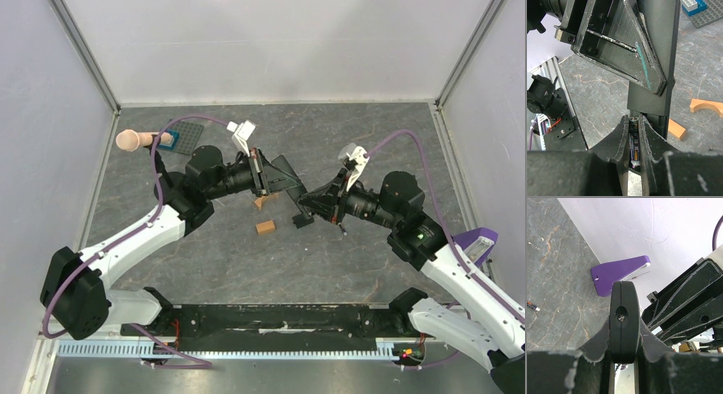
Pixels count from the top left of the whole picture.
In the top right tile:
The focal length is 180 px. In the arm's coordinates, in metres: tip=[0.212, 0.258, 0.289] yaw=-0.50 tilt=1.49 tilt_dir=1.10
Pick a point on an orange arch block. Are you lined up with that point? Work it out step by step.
Orange arch block: pixel (708, 107)
Spot straight below the gripper: (674, 178)
Error right in the image ≈ 0.100 m
Error up in the image ≈ 0.149 m
Image right, in the arm's axes = (cos(yaw), sin(yaw)) = (cos(-0.50), sin(-0.50)) = (0.878, -0.479)
Image up, in the arm's axes = (-sin(yaw), cos(yaw)) = (0.479, 0.878)
Move = error right × image right + error up × image up = 0.100 × (0.878, -0.479) + 0.149 × (0.479, 0.878) = (0.159, 0.083) m
New position = tip + move = (0.212, 0.258) + (0.159, 0.083) = (0.371, 0.341) m
Length of the move = √(0.159² + 0.083²) = 0.179 m
Lined up (within 0.02 m)? 0.179 ≥ 0.02, so no
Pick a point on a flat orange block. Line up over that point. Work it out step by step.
Flat orange block: pixel (676, 129)
Spot straight below the gripper: (674, 178)
Error right in the image ≈ 0.020 m
Error up in the image ≈ 0.097 m
Image right, in the arm's axes = (cos(yaw), sin(yaw)) = (cos(-0.50), sin(-0.50)) = (0.878, -0.479)
Image up, in the arm's axes = (-sin(yaw), cos(yaw)) = (0.479, 0.878)
Move = error right × image right + error up × image up = 0.020 × (0.878, -0.479) + 0.097 × (0.479, 0.878) = (0.064, 0.076) m
New position = tip + move = (0.212, 0.258) + (0.064, 0.076) = (0.276, 0.334) m
Length of the move = √(0.064² + 0.076²) = 0.099 m
Lined up before moving (within 0.02 m)? 0.099 ≥ 0.02, so no
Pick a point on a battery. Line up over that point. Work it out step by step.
Battery: pixel (634, 140)
Spot straight below the gripper: (674, 178)
Error right in the image ≈ 0.002 m
Error up in the image ≈ -0.022 m (as if seen from straight overhead; perspective puts the point's pixel above the landing spot)
Image right, in the arm's axes = (cos(yaw), sin(yaw)) = (cos(-0.50), sin(-0.50)) = (0.878, -0.479)
Image up, in the arm's axes = (-sin(yaw), cos(yaw)) = (0.479, 0.878)
Move = error right × image right + error up × image up = 0.002 × (0.878, -0.479) + (-0.022) × (0.479, 0.878) = (-0.009, -0.020) m
New position = tip + move = (0.212, 0.258) + (-0.009, -0.020) = (0.203, 0.238) m
Length of the move = √((-0.009)² + (-0.020)²) = 0.022 m
Lined up before moving (within 0.02 m)? 0.022 ≥ 0.02, so no
